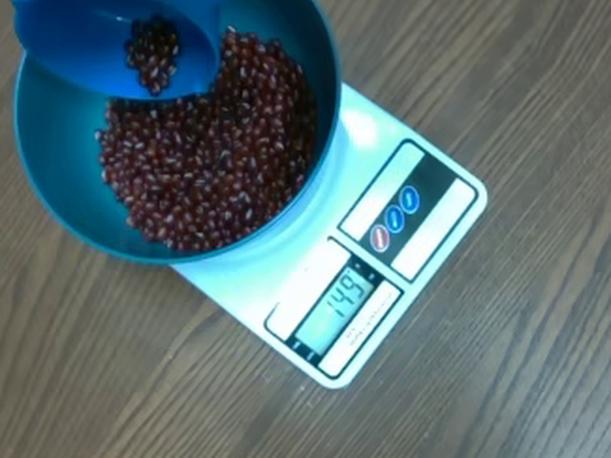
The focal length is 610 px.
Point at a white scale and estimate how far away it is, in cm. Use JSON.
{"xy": [320, 284], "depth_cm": 36.5}
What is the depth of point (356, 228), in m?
0.363
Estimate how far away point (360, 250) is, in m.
0.363
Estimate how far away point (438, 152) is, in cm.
36.2
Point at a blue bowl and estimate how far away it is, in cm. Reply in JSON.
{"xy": [57, 109], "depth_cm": 33.2}
